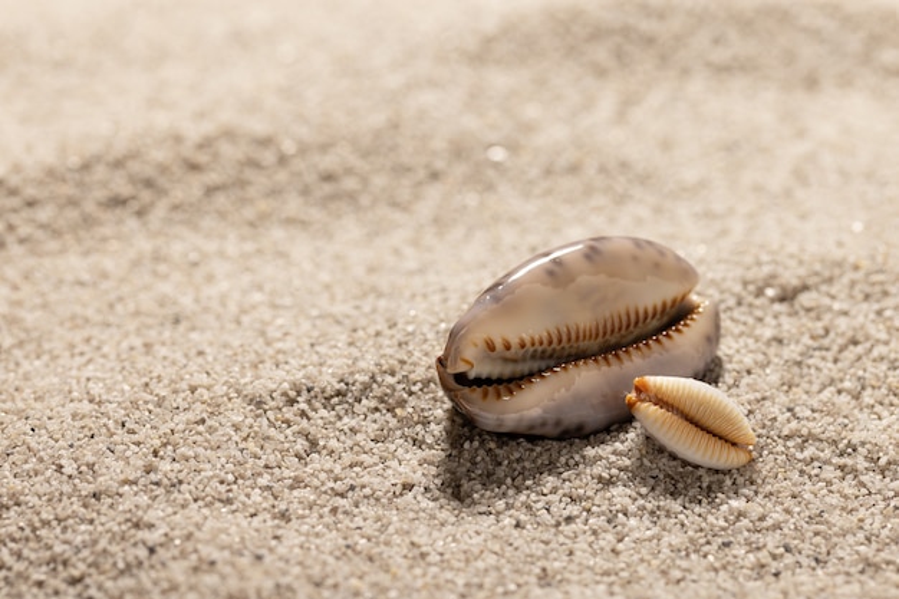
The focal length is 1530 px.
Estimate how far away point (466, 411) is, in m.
0.229
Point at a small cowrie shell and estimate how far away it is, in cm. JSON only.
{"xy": [692, 421], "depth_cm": 22.6}
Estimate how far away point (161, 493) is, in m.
0.220
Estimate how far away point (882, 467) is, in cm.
22.9
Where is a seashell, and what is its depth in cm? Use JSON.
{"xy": [575, 338], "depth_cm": 23.2}
